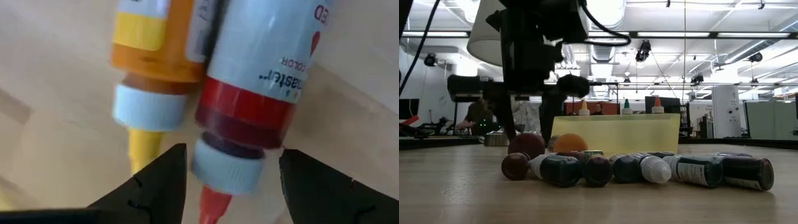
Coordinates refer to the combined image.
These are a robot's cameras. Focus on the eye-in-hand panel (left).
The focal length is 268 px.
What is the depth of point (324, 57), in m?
0.112
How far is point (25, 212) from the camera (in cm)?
3.5
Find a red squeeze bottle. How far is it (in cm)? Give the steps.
Position in the image: (277, 58)
Edges: (207, 71), (297, 103)
Span in the image = √((297 − 207)² + (103 − 71)²) = 96 px
True span ≈ 3.2 cm
Distance from the camera = focal length × true span / span in the image = 268 × 3.2 / 96 = 8.9 cm
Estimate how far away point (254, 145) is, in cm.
9.0
